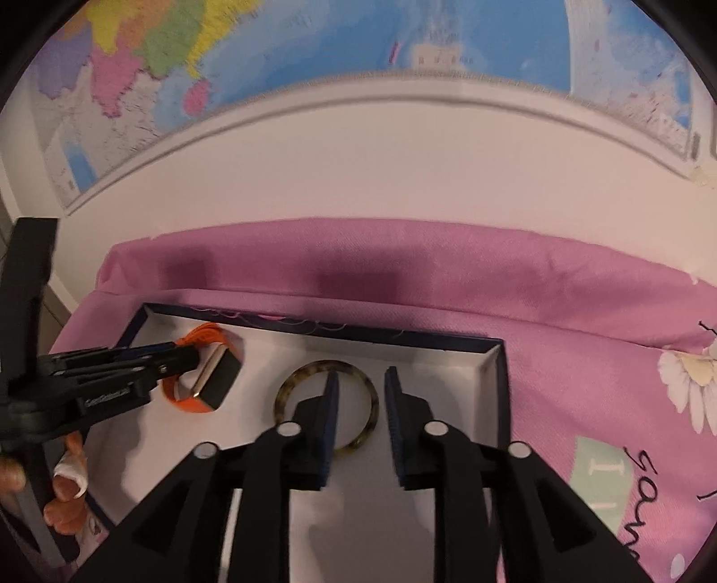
The point at [381, 522] has a depth from the camera of 10.9 cm.
The point at [337, 132] is at a depth of 16.4 cm.
Taking the point at [175, 411] as the reference, the point at [246, 279] is farther away by 9.5 cm.
